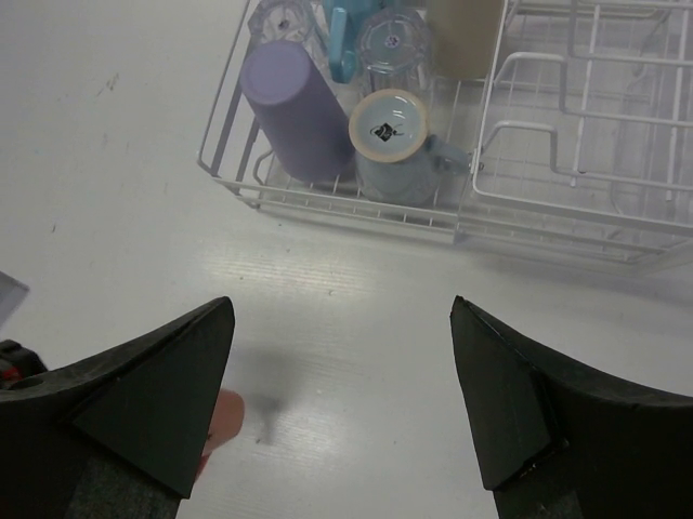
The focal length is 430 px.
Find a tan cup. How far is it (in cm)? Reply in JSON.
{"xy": [466, 32], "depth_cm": 38.4}
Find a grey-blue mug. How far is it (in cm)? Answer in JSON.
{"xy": [395, 146], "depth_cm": 34.6}
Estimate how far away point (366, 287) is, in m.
0.467
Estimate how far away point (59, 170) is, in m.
0.573
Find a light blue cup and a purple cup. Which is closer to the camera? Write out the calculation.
Light blue cup: pixel (341, 44), depth ≈ 40.5 cm
Purple cup: pixel (293, 108), depth ≈ 33.9 cm
Comparison: 33.9 < 40.5
Answer: purple cup
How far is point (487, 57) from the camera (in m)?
0.418
